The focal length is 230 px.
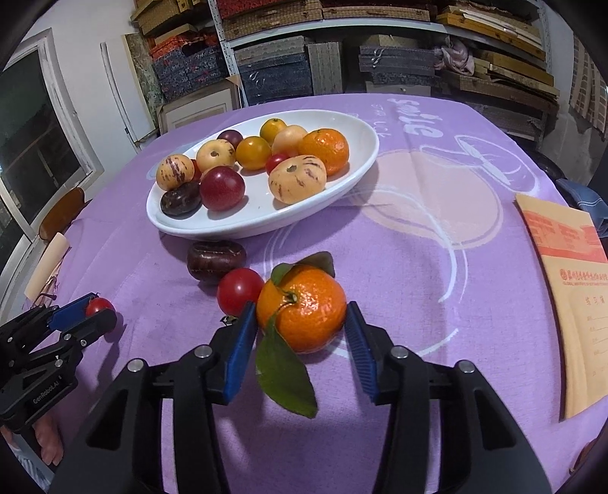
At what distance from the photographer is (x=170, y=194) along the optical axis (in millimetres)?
208

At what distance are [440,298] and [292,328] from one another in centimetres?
9.5

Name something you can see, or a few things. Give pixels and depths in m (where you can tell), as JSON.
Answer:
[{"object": "leafy orange mandarin", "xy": [304, 306], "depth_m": 0.101}, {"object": "shelves", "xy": [355, 23]}]

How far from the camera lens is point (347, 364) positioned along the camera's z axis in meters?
0.113

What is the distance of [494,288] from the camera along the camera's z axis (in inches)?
4.64

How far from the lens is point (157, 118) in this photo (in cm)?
117.5

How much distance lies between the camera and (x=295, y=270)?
0.372 feet

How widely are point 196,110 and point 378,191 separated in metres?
1.400

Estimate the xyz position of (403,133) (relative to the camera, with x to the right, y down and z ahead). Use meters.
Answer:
(0.150, -0.169, 0.285)

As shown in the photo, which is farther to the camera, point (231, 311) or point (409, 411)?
point (231, 311)

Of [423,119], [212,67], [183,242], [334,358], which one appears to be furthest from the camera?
[212,67]

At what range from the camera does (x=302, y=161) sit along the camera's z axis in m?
0.172

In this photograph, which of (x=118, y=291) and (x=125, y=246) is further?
(x=125, y=246)

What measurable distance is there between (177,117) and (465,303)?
1631 millimetres

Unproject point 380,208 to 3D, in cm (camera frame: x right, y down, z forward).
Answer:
(6.8, -3.5, 18.6)

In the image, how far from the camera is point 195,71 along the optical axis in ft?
3.444

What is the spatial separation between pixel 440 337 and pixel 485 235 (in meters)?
0.102

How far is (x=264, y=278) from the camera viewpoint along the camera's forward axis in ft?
0.527
